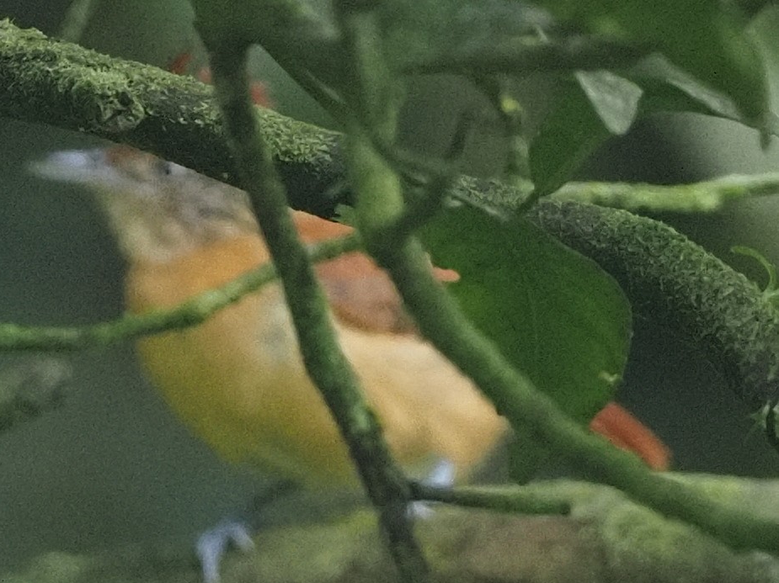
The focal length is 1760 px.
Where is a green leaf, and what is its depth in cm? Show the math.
Pixel: (536, 309)
Opposite edges: (459, 210), (606, 400)
Size in the image = sqrt((606 - 459)**2 + (400 - 210)**2) = 240 px
Actual size ~ 5.2 cm
Depth = focal length * actual size / size in the image = 1760 * 5.2 / 240 = 38.1 cm
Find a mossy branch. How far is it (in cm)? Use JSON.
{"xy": [312, 315], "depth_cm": 35.0}
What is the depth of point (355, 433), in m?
0.351
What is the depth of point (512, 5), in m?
0.318
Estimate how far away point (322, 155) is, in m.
0.418
